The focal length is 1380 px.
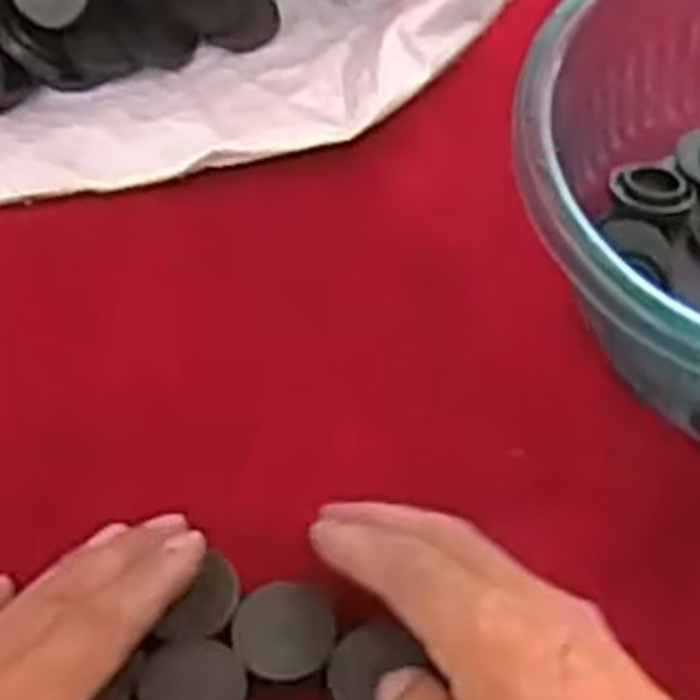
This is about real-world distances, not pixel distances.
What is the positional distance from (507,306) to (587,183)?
6.2 cm

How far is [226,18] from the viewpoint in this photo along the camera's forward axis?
61.5 centimetres

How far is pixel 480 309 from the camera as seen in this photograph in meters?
0.521

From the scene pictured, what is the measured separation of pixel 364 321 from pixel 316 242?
0.044 m

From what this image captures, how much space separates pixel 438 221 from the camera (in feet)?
1.790

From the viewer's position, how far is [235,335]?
0.524 metres

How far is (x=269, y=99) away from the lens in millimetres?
579

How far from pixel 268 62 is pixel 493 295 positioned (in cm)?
16.0

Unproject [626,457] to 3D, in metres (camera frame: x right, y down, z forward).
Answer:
(0.098, 0.038, 0.480)

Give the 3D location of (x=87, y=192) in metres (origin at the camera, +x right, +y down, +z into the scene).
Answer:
(-0.104, -0.062, 0.567)

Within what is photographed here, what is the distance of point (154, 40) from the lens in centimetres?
61.2

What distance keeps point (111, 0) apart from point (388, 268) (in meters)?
0.180

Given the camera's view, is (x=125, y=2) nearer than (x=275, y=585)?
No

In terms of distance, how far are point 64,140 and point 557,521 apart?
0.254 m

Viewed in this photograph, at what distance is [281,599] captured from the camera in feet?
1.449

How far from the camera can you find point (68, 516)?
1.567 feet

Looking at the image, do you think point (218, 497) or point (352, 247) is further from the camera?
point (352, 247)

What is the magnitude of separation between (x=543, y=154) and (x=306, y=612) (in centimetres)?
16.9

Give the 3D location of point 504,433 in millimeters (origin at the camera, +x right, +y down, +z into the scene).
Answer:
(56, 30, 494)

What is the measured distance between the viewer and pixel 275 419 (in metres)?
0.502

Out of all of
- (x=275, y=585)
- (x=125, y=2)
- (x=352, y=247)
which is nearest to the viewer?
(x=275, y=585)

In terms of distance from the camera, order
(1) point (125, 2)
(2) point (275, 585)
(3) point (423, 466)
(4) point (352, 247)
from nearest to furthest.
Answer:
1. (2) point (275, 585)
2. (3) point (423, 466)
3. (4) point (352, 247)
4. (1) point (125, 2)

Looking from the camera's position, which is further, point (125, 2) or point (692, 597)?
point (125, 2)
